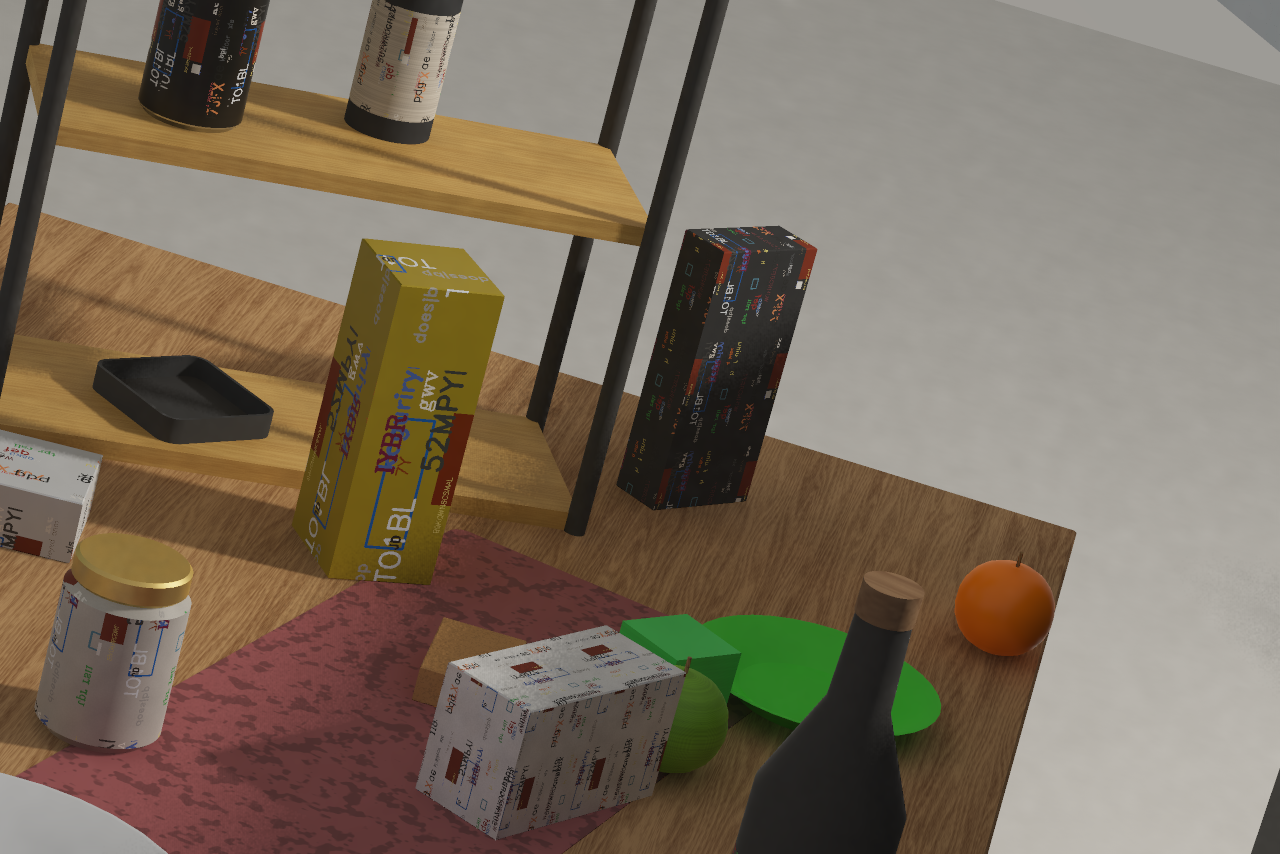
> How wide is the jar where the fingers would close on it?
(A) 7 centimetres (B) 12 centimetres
A
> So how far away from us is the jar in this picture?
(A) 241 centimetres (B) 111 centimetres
A
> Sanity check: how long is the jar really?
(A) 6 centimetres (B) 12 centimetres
B
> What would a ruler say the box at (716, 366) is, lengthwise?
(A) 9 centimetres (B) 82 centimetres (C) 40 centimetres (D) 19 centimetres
D
